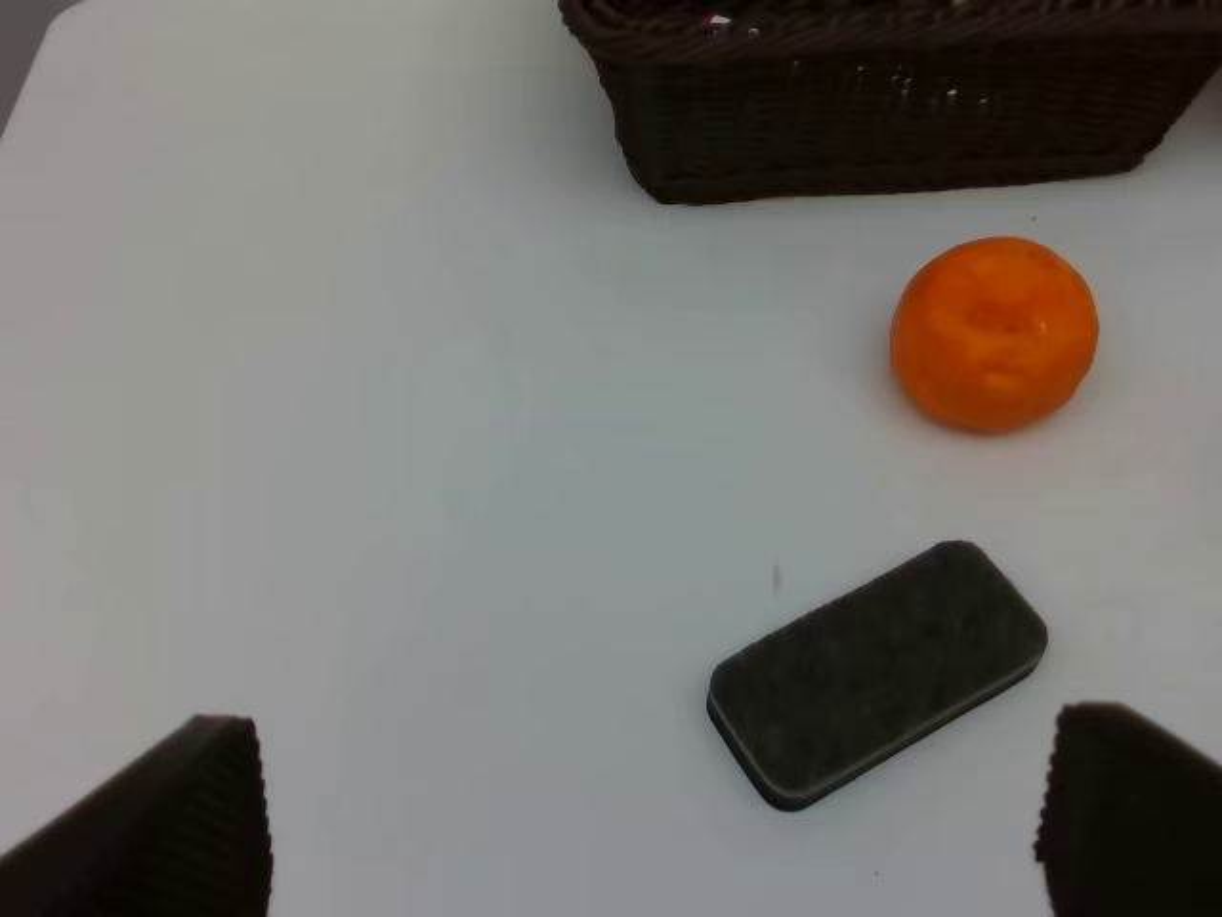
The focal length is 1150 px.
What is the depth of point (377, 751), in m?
0.380
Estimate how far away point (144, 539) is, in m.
0.425
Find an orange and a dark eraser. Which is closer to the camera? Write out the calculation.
Orange: at (995, 333), depth ≈ 42.1 cm
Dark eraser: at (881, 669), depth ≈ 37.9 cm
Compare the depths: 37.9 < 42.1
Closer: dark eraser
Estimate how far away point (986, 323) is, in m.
0.423
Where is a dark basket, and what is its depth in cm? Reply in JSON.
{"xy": [896, 117], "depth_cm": 48.1}
